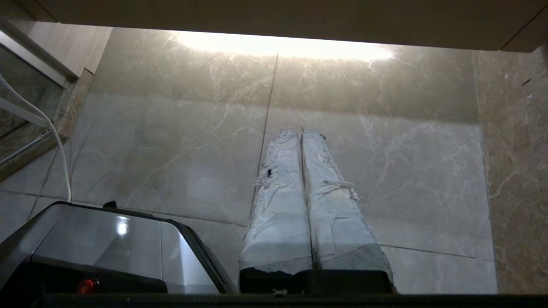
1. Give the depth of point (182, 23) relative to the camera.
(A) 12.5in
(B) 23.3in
B
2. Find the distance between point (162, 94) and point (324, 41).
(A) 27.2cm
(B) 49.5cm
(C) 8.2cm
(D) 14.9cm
B
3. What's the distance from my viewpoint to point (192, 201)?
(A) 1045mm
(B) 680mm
B
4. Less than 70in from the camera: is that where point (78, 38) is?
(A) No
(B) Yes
B
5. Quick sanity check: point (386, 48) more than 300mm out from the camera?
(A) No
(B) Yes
B
